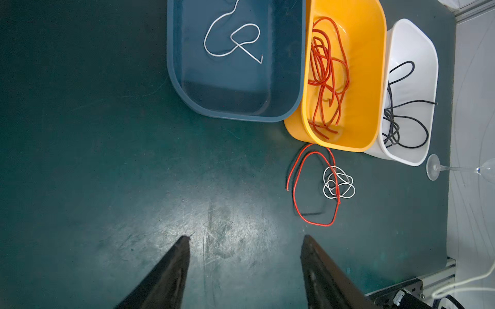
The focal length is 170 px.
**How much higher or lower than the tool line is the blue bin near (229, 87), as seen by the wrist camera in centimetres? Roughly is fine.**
Up 5 cm.

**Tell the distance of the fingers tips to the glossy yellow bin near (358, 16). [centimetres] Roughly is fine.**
40 cm.

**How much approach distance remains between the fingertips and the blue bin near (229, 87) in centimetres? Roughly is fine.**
20 cm.

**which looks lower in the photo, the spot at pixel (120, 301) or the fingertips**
The spot at pixel (120, 301).

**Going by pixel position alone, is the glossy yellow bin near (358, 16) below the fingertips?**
No.

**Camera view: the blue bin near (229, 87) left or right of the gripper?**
Left.

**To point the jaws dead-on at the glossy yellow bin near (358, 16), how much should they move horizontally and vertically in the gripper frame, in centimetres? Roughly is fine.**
Right 20 cm and up 15 cm.

